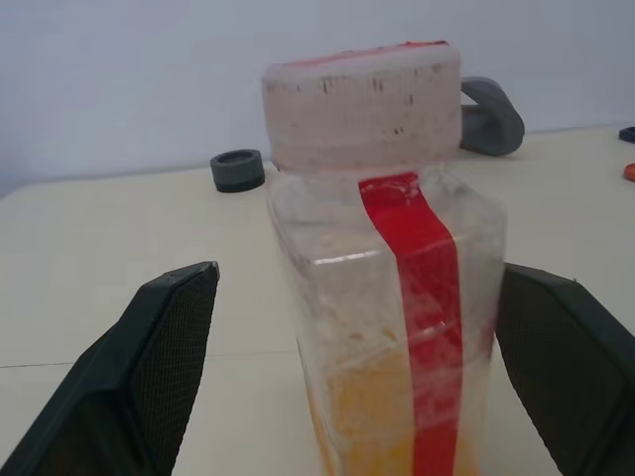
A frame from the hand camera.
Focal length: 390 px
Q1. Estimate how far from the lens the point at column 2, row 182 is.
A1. 62 centimeters

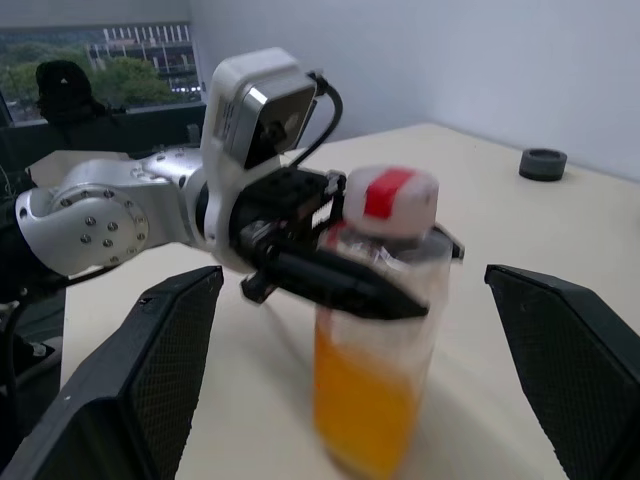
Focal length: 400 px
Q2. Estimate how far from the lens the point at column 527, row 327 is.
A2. 8 centimeters

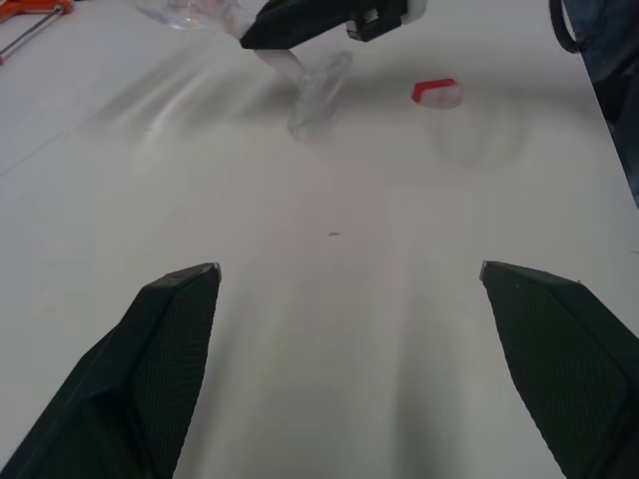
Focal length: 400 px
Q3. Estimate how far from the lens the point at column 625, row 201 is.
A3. 23 centimeters

